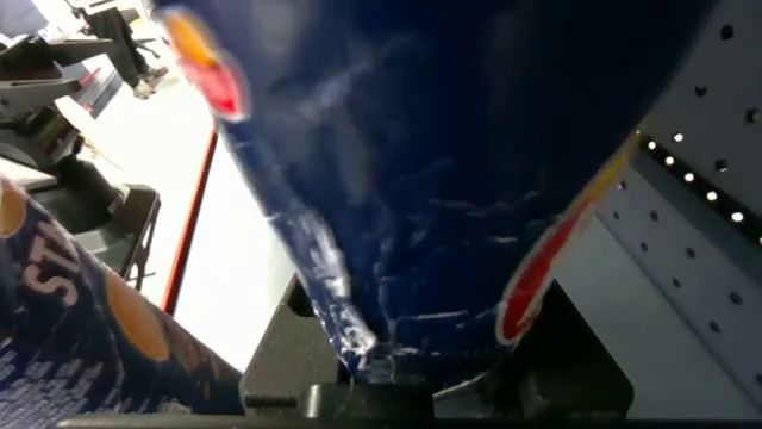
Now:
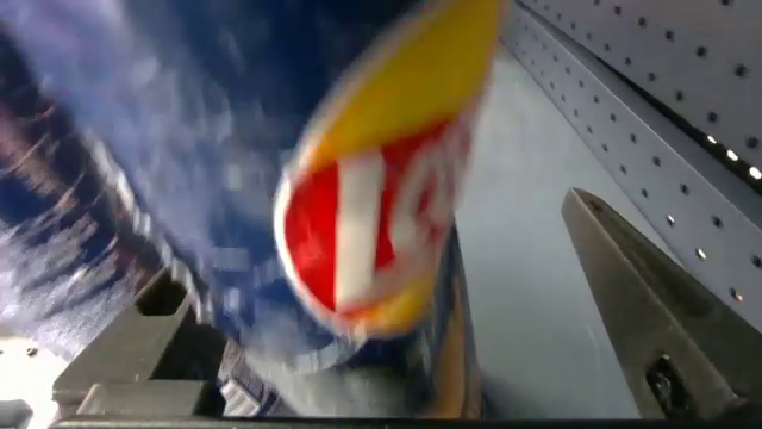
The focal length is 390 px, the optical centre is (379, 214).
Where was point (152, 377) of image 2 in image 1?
on the gripper
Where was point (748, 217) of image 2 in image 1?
[682, 213]
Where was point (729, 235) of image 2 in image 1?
[668, 230]
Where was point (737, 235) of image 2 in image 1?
[675, 230]
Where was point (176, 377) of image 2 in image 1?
on the gripper
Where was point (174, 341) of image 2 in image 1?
on the gripper
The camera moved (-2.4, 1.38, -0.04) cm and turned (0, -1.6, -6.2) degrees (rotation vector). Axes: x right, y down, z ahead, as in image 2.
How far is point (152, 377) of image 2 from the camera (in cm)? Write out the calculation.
Match in image 1: it moves with the camera, so can't triangulate
Estimated depth ≈ 6.8 cm
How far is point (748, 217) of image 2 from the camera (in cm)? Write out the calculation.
Match in image 1: (682, 213)
Lens distortion: small
With the camera's turn undone = (682, 213) rotated by (0, 1.6, 6.2) degrees = (698, 247)
Disparity in x = 698 - 748 = -50 px
Pixels from centre = 698 - 379 = 319 px
Depth = (focal length * move right - pixels from centre * move ahead) / disparity = (390 * (-2.4) - 319 * (-0.04)) / (-50) = (-936 - (-12.76)) / (-50) = -923.24 / (-50) = 18.5 cm
